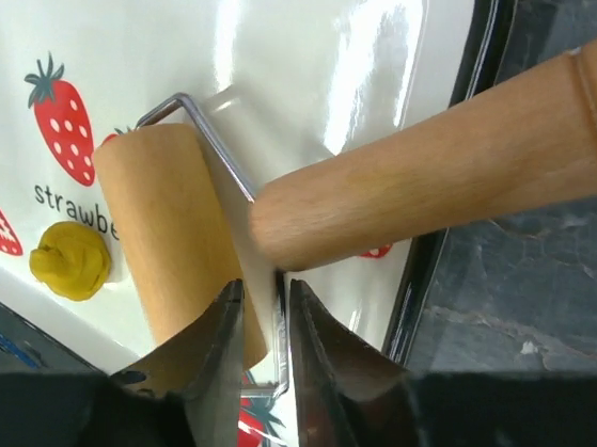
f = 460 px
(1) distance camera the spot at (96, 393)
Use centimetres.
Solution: 3.1 centimetres
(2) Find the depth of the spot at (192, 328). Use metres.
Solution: 0.099 metres
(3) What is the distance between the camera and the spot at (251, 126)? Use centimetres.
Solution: 17.2 centimetres
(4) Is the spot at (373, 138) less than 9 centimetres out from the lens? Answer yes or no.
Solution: no
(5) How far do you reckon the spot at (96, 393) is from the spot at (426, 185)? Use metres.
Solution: 0.093 metres
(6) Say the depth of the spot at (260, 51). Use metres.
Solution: 0.159 metres
